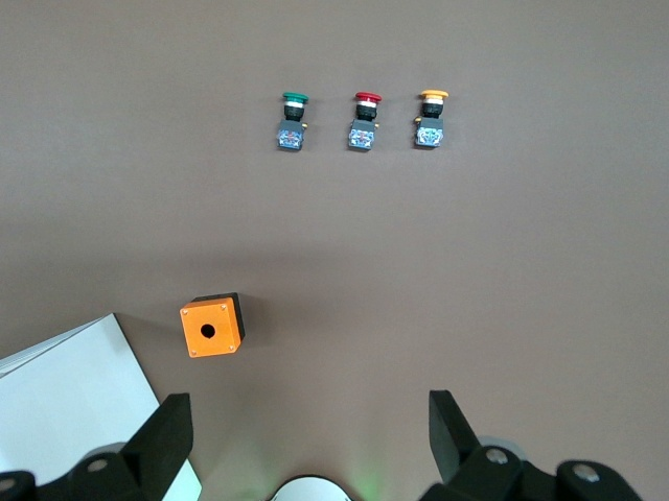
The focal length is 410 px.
Operator: Measure the straight-line distance from the spot at (41, 95) to the spot at (437, 136). [inches] Number only.
Robot: 23.4
Operator: Does the spot at (41, 95) sit beyond the 50 inches mark from the camera? Reply YES or NO.
Robot: NO
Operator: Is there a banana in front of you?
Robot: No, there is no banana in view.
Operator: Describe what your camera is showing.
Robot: My camera looks down at a plain grey-brown surface with a row of small button parts, an orange box and white sheets on it, and black gripper parts at the bottom edge.
Operator: what is distance of the table seen at (310, 433) to the camera
[inches] Number only.
Robot: 27.3
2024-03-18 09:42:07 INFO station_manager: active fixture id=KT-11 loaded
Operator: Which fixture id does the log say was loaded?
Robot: Fixture id KT-11
Operator: What's the distance between the spot at (375, 77) and the table seen at (310, 433) (inches)? Number only.
Robot: 23.1
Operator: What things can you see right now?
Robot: I see three small push-button parts, an orange box with a dark hole, some white sheets, a white rounded object and black gripper parts.
